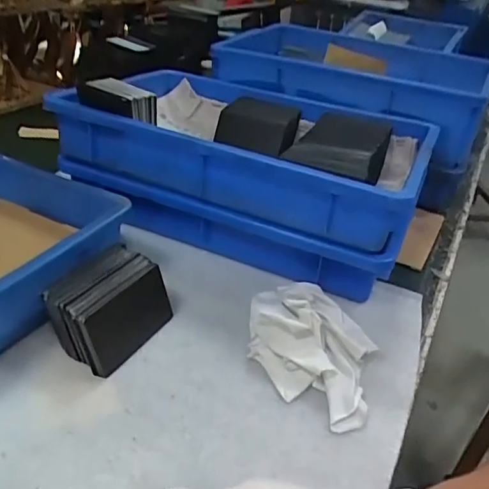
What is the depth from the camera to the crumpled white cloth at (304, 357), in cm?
41.1
